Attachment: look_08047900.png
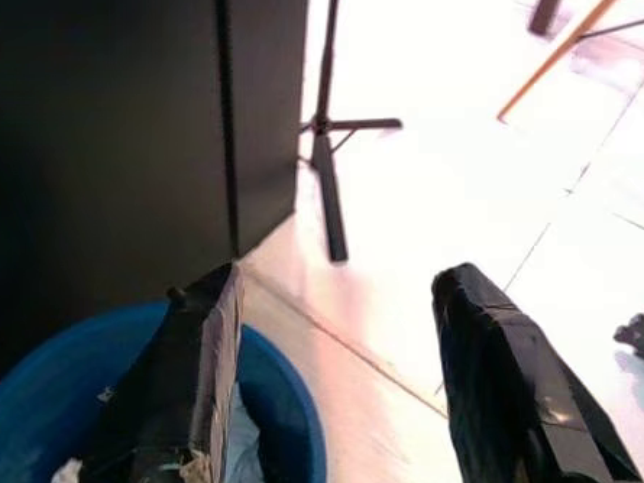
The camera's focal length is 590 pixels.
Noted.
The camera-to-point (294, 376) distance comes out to 19.2 inches.
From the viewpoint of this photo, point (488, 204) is 39.8 inches away.
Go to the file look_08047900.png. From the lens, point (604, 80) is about 49.5 inches away.
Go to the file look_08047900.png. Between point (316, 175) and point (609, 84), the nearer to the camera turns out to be point (316, 175).
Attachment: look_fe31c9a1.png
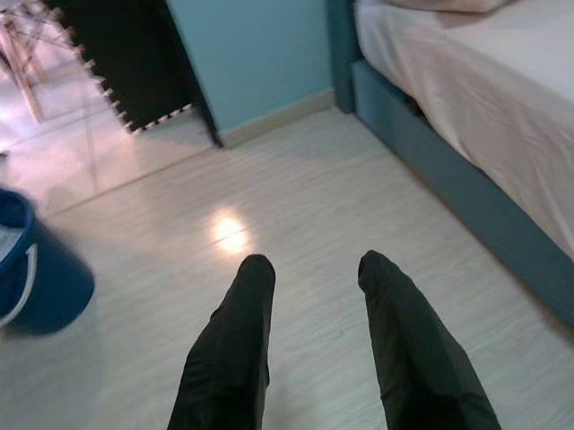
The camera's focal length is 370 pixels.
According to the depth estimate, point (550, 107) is 21.6 inches from the camera.
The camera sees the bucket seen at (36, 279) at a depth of 32.3 inches.
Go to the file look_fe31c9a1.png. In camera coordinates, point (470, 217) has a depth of 34.1 inches.
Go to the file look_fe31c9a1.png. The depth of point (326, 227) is 38.0 inches.
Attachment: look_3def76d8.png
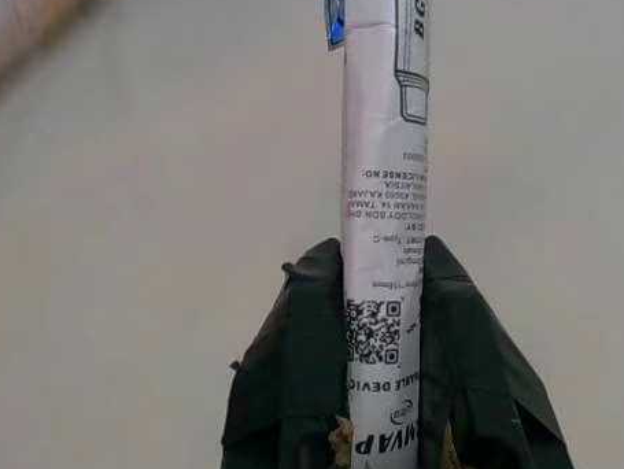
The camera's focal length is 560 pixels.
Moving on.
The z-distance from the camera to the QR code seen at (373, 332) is 3.0 inches.
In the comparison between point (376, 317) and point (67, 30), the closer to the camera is point (376, 317).
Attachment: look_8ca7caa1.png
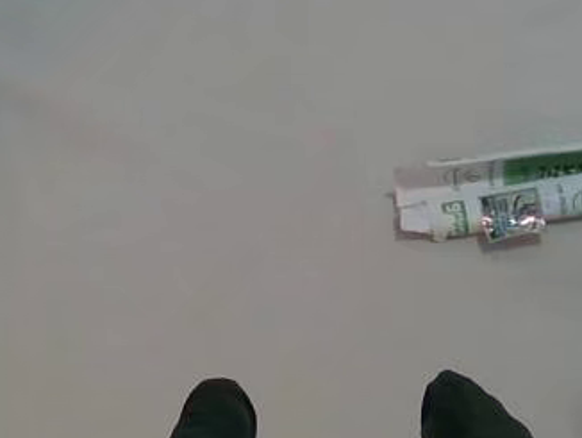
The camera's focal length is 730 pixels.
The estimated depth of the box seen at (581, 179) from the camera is 11.2 inches.
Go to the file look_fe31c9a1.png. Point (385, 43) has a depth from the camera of 33.4 inches.
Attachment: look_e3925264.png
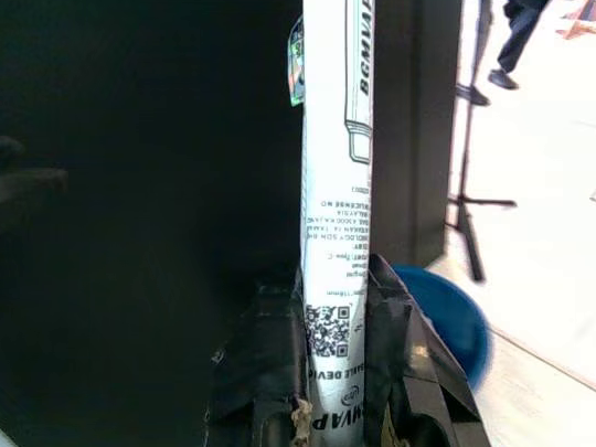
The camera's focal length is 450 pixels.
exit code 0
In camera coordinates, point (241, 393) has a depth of 2.5 inches.
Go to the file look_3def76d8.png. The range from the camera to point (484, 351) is 2.7 inches.
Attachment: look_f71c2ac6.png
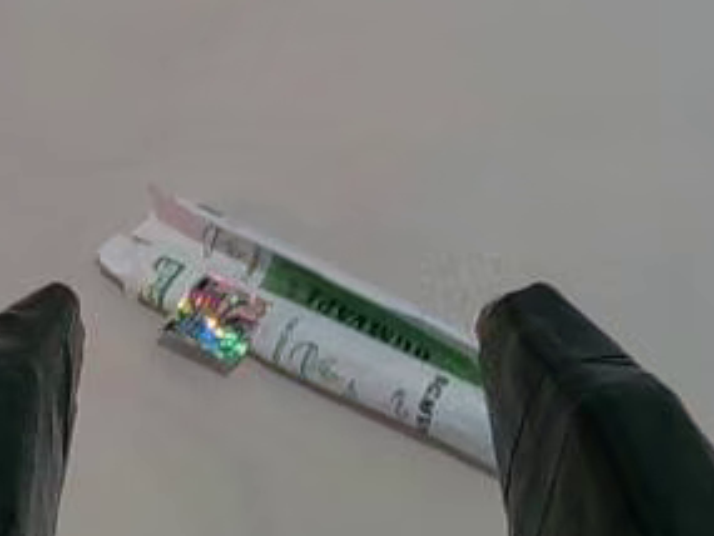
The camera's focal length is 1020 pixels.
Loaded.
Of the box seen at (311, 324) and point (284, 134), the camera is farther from point (284, 134).
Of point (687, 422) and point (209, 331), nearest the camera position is point (687, 422).
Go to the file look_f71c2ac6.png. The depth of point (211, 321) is 10.8 inches.
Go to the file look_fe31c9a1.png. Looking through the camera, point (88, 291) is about 38.6 inches away.
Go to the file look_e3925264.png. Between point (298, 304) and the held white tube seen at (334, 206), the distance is 0.7 inches.
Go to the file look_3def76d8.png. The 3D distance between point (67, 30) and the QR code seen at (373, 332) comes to 24.6 inches.
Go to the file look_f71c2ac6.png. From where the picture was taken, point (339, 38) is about 14.7 inches away.
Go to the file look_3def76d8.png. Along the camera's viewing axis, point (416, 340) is 3.1 inches out.
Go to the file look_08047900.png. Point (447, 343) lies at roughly 3.8 inches from the camera.
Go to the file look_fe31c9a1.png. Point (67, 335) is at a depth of 36.9 inches.
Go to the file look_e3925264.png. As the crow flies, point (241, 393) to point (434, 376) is 1.1 inches.
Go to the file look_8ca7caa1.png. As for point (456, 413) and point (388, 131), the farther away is point (388, 131).
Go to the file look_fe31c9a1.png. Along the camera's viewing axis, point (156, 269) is 39.4 inches out.
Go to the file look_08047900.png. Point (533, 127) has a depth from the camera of 44.9 inches.
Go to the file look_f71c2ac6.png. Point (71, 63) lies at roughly 14.2 inches from the camera.
